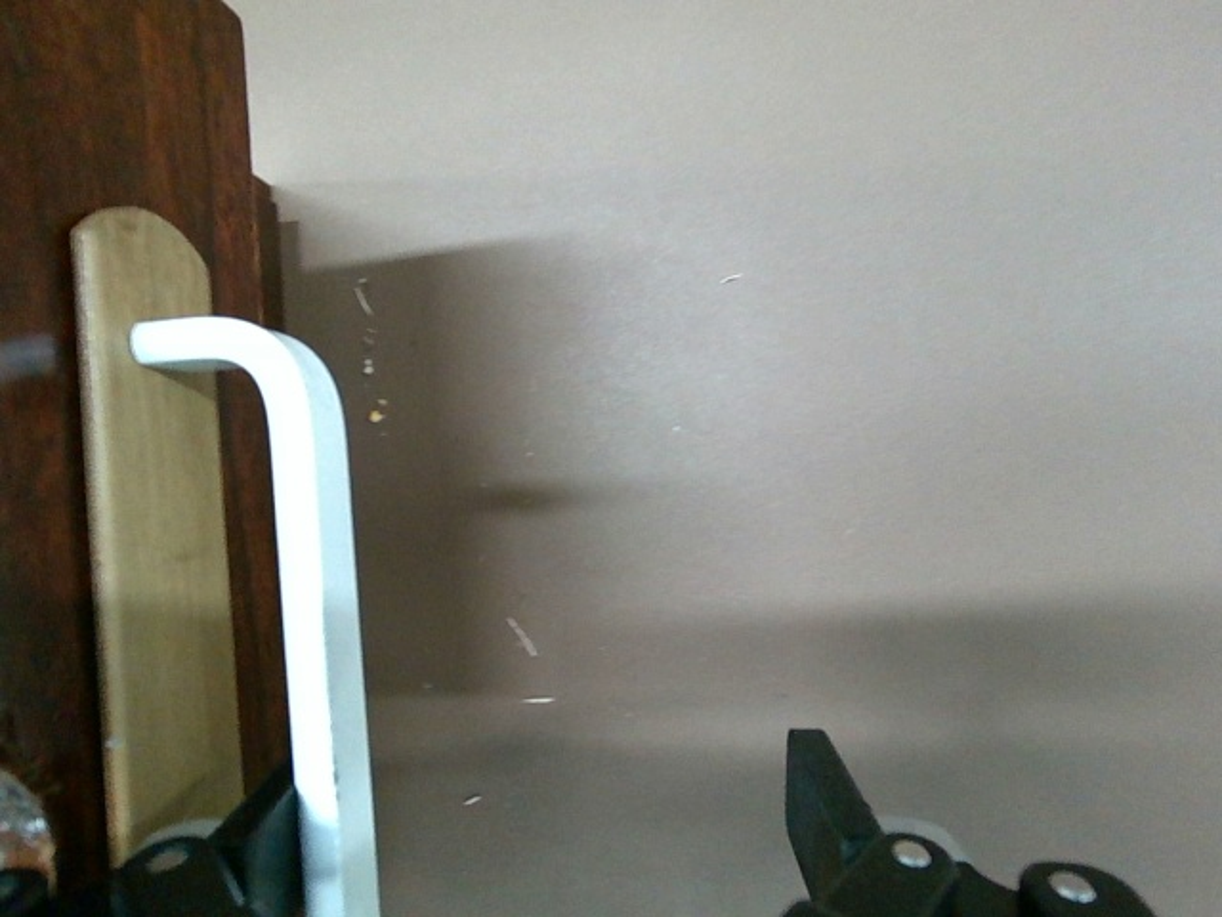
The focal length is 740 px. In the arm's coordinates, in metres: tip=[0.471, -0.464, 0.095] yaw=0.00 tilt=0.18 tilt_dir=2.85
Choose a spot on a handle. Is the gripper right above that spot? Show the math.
Handle: at (312, 491)
Spot straight below the gripper: (637, 628)
Offset right in the picture ≈ -0.034 m
Offset up in the picture ≈ 0.060 m
Picture right, in the arm's axes = (cos(yaw), sin(yaw)) = (cos(0.00), sin(0.00)) = (1.000, 0.000)
Picture up, in the arm's axes = (-sin(yaw), cos(yaw)) = (0.000, 1.000)
Move = offset right × picture right + offset up × picture up = -0.034 × (1.000, 0.000) + 0.060 × (0.000, 1.000) = (-0.034, 0.060) m
Goal = tip + move = (0.471, -0.464) + (-0.034, 0.060) = (0.437, -0.404) m
Distance to move = √((-0.034)² + 0.060²) = 0.069 m
Lined up (within 0.02 m)? 0.069 ≥ 0.02, so no
